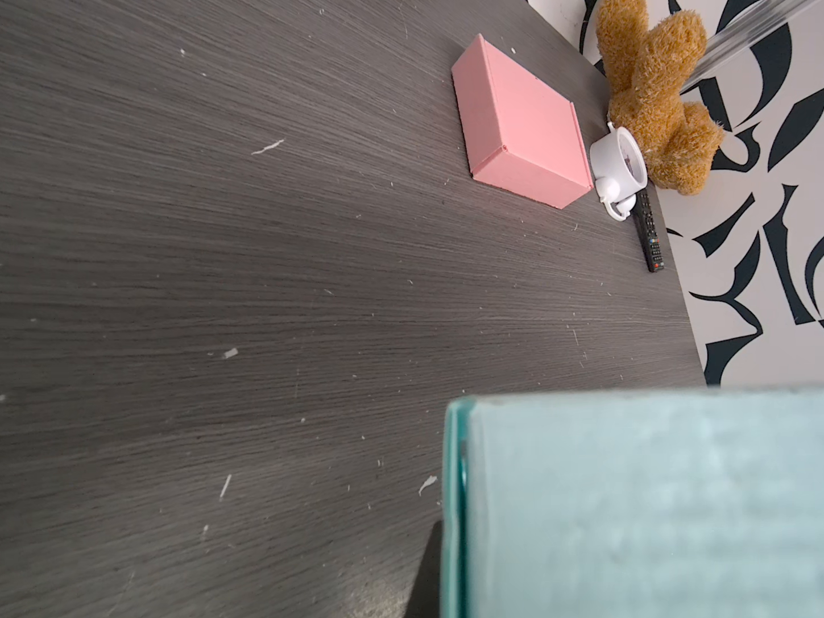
the pink box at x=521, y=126 target offset from the fingertips	right by 54mm, up by 84mm, forward by 321mm
